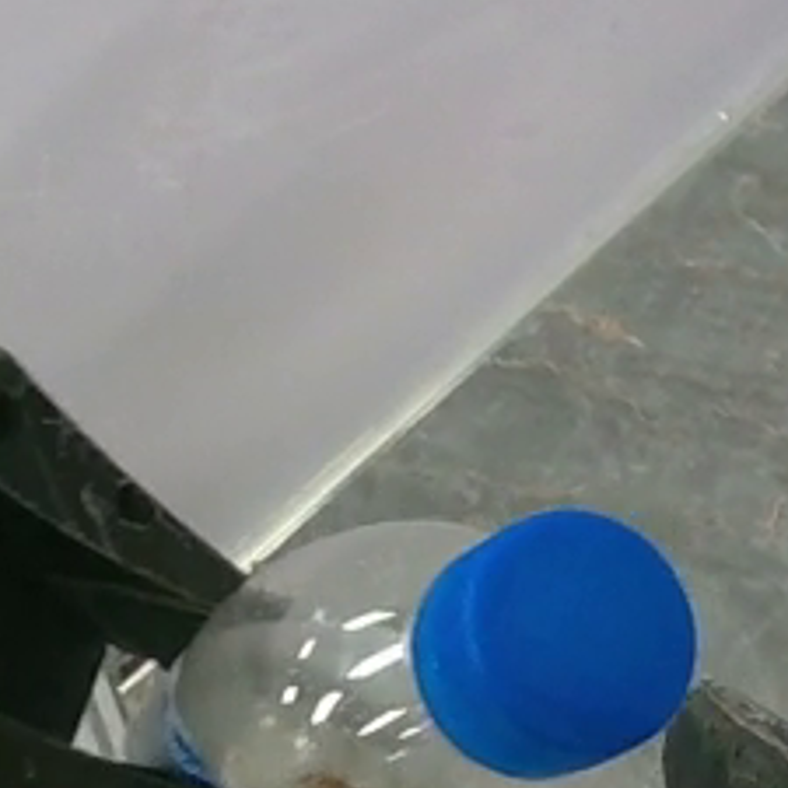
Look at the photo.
the blue cap width - 3.4cm
the blue cap camera distance - 15.8cm
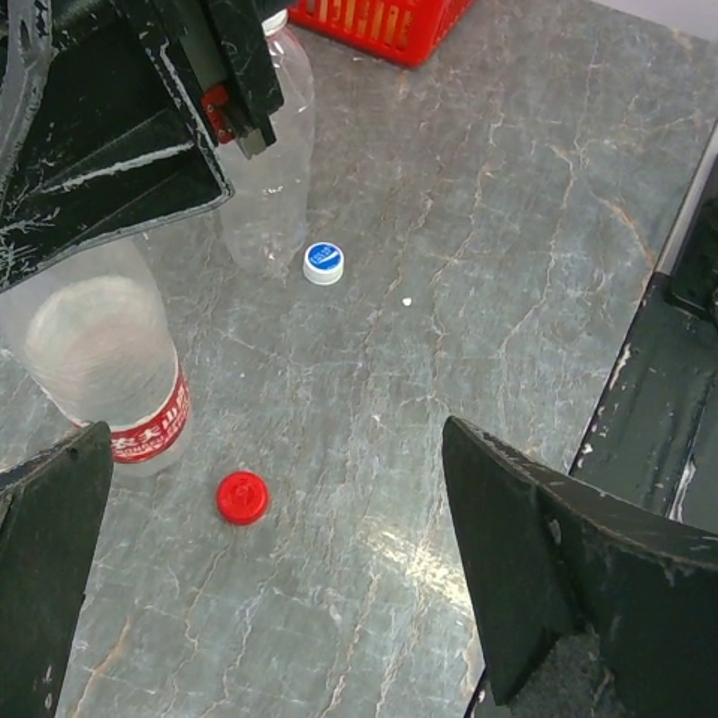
the red cap width - 3.3cm
the red-label bottle camera distance - 23.2cm
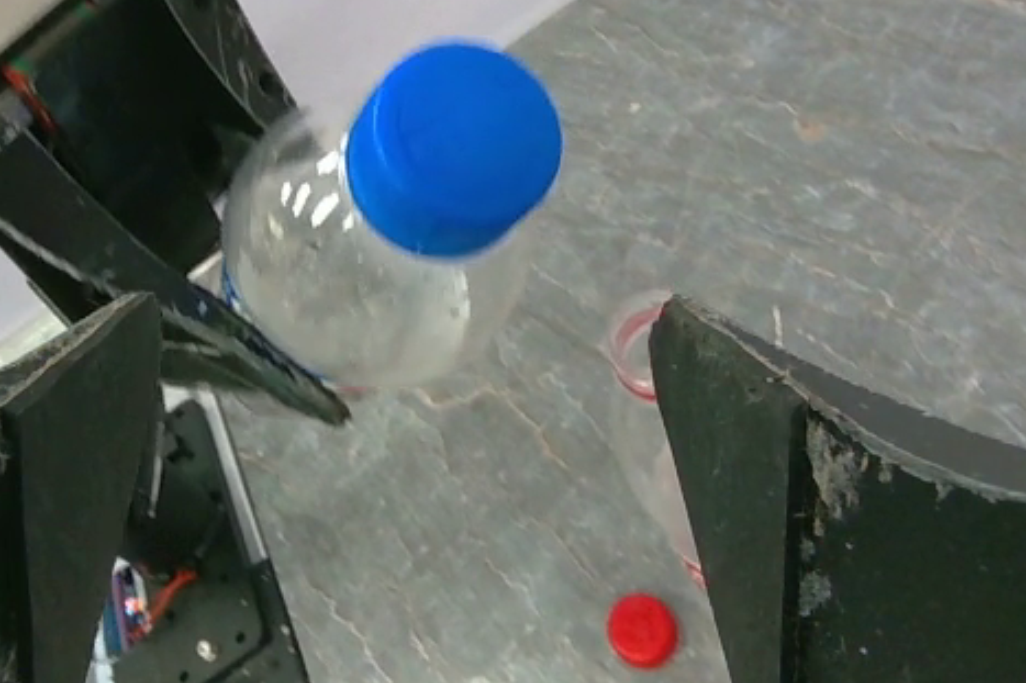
the cap width - 3.4cm
the cap camera distance - 12.7cm
